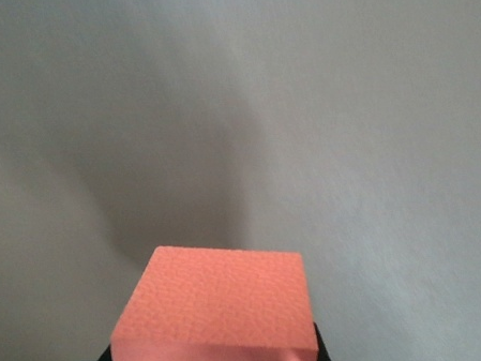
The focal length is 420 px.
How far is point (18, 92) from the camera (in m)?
0.216
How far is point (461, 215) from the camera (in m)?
0.234
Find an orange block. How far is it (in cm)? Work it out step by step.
Position in the image: (214, 345)
Edge pixels: (111, 348), (316, 348)
Size in pixels = 316 - 111 = 205 px
Physical size: about 6.0 cm
Distance from the camera = focal length * physical size / size in pixels = 420 * 6.0 / 205 = 12.3 cm
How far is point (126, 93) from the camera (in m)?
0.217
